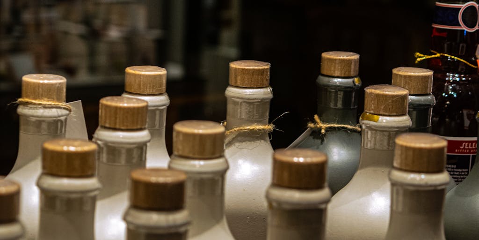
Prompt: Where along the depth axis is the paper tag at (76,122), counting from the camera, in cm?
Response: 85.0 cm

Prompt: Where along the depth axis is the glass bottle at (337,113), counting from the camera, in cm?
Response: 89.9 cm

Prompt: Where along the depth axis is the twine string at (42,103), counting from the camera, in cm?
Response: 76.7 cm

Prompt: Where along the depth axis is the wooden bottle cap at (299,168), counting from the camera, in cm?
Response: 63.9 cm

